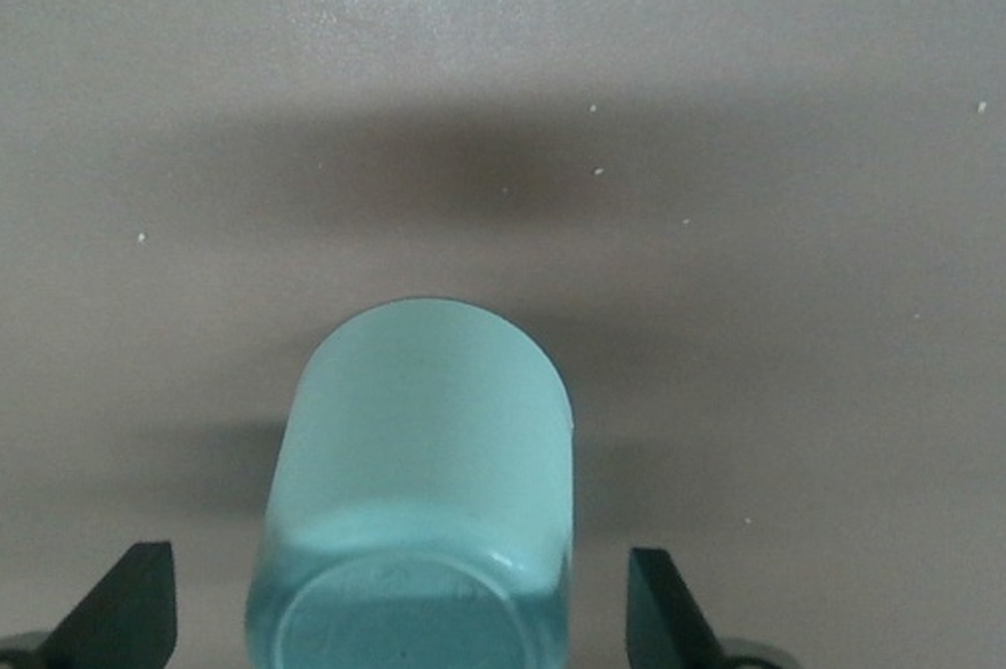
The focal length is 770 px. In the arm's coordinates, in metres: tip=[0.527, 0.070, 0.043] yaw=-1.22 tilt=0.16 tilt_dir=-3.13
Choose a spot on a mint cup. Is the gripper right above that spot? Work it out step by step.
Mint cup: at (415, 572)
Spot straight below the gripper: (408, 566)
Error right in the image ~ 0.005 m
Error up in the image ~ 0.024 m
Image right, in the arm's axes = (cos(yaw), sin(yaw)) = (cos(-1.22), sin(-1.22)) = (0.344, -0.939)
Image up, in the arm's axes = (-sin(yaw), cos(yaw)) = (0.939, 0.344)
Move = error right * image right + error up * image up = 0.005 * (0.344, -0.939) + 0.024 * (0.939, 0.344) = (0.024, 0.004) m
Goal = tip + move = (0.527, 0.070) + (0.024, 0.004) = (0.551, 0.074) m
Distance to move = sqrt(0.024**2 + 0.004**2) = 0.024 m
Lined up (within 0.02 m)? 0.024 >= 0.02, so no
